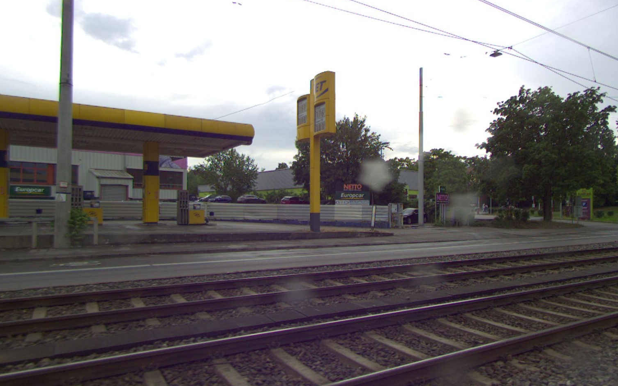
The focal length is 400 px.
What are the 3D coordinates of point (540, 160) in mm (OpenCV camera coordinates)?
(19425, -2609, 34471)

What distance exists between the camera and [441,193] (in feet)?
121

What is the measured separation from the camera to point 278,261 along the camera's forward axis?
12.2 m

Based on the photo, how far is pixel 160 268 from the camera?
1084cm

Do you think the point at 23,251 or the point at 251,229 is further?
the point at 251,229

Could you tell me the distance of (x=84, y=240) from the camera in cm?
1549

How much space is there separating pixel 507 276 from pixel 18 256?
1440 centimetres

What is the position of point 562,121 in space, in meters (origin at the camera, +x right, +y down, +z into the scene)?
(20.71, -5.57, 33.56)

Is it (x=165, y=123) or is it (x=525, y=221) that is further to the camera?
(x=525, y=221)

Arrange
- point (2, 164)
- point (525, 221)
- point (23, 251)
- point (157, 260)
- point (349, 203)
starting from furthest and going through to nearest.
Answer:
1. point (525, 221)
2. point (349, 203)
3. point (2, 164)
4. point (23, 251)
5. point (157, 260)

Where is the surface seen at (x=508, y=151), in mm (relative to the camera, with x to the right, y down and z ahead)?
(20071, -4053, 41328)

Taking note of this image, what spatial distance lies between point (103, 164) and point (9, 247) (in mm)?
28986

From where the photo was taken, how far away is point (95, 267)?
11.2m

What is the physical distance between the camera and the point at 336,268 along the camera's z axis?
1004 cm

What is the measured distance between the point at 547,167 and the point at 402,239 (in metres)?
19.1

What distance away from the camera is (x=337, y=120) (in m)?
51.6

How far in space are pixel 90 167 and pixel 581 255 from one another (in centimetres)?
4052

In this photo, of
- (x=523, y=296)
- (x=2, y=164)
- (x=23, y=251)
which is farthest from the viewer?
(x=2, y=164)

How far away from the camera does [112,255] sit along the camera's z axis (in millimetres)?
13775

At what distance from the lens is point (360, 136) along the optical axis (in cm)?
5189

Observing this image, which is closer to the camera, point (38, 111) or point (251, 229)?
point (38, 111)

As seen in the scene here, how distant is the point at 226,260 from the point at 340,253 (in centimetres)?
418

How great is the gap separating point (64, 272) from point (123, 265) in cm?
160
